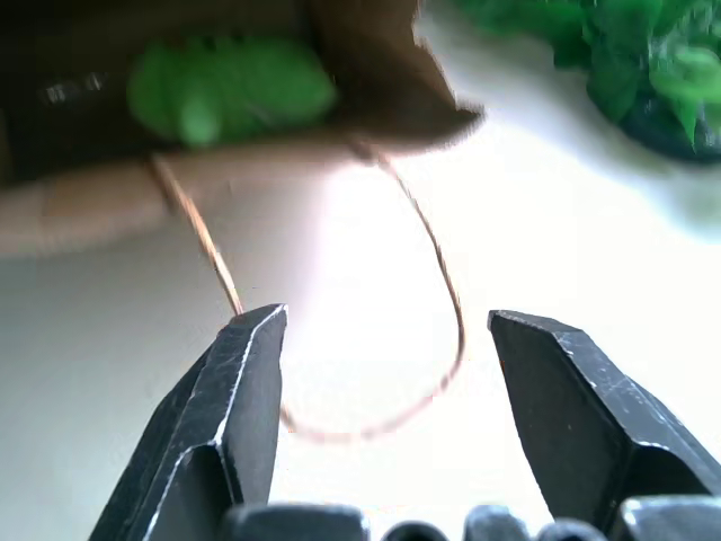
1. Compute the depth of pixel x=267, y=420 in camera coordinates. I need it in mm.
76mm
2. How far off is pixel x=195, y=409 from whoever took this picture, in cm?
6.2cm
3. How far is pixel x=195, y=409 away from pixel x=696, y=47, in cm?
37.4cm
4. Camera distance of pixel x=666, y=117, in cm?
31.1cm
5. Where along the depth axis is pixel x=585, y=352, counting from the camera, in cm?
7.1cm
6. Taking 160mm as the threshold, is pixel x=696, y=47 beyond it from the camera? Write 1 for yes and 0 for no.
1
